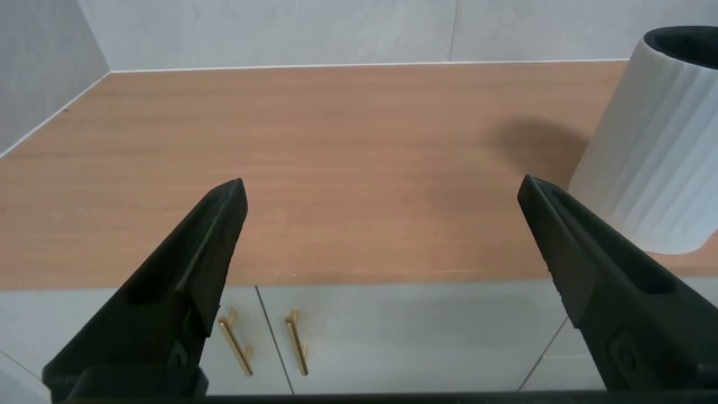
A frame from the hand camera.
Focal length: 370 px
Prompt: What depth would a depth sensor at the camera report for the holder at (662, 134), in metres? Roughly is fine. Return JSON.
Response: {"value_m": 0.34}

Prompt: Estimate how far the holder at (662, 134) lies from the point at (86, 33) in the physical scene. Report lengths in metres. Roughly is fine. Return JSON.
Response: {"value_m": 1.02}

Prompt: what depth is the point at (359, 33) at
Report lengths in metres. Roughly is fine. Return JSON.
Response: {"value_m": 0.80}

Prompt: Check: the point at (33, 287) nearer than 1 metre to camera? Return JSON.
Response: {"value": true}

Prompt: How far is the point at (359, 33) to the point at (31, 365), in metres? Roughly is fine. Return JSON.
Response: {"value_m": 0.84}

